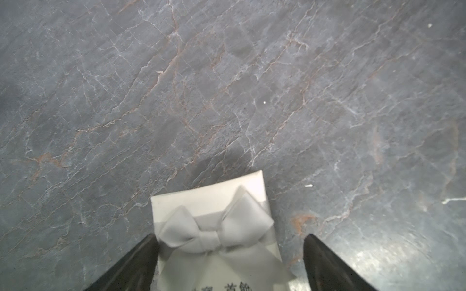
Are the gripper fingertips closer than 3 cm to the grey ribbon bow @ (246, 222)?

Yes

